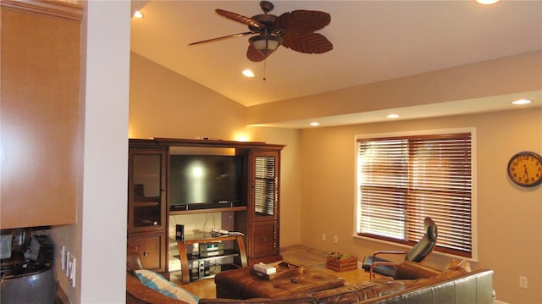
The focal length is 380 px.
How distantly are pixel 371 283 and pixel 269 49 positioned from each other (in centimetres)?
182

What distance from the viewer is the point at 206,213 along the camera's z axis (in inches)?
228

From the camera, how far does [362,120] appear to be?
17.8 feet

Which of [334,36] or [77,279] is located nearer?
[77,279]

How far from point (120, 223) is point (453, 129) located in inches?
175

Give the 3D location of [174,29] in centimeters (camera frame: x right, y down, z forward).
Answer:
(-109, -138, 422)

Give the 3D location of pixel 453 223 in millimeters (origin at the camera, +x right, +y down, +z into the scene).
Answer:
(2338, 911, 4816)

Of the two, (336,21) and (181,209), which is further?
(181,209)

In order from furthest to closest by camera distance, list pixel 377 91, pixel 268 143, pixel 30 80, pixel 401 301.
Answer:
pixel 268 143
pixel 377 91
pixel 401 301
pixel 30 80

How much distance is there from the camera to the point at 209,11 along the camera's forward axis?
3.70 metres

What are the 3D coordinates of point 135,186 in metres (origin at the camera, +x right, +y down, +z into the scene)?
(-1.74, 0.44, 4.81)

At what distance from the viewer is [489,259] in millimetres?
4426

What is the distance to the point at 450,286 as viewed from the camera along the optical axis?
8.82ft

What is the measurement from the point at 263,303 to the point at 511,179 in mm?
3431

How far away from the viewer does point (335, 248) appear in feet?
20.8

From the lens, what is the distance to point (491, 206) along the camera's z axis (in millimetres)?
4430

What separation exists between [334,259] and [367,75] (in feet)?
9.45

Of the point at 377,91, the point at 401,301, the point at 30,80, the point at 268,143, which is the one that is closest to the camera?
the point at 30,80

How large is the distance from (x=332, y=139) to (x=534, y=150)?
9.78 ft

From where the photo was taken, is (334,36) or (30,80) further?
(334,36)

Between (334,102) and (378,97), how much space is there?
2.27 feet

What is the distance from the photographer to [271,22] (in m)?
2.56

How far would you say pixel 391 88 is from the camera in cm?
415
